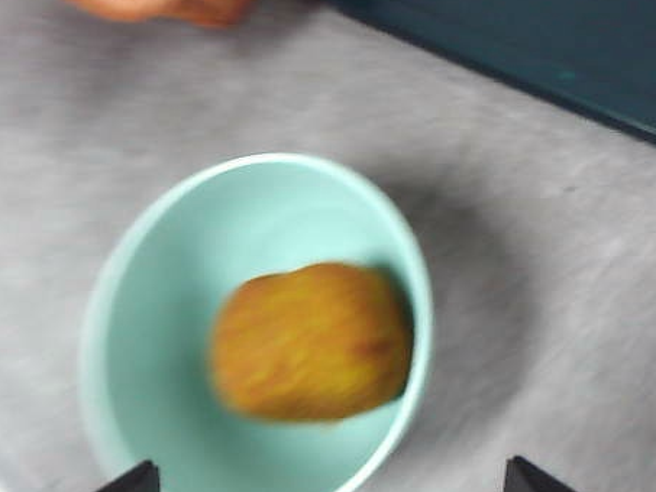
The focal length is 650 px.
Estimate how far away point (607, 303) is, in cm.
21.9
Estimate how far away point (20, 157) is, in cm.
33.8
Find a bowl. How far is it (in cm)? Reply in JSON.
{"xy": [154, 355], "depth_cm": 23.6}
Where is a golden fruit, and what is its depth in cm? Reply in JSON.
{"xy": [313, 342], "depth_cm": 20.6}
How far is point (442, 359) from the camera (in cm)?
23.7
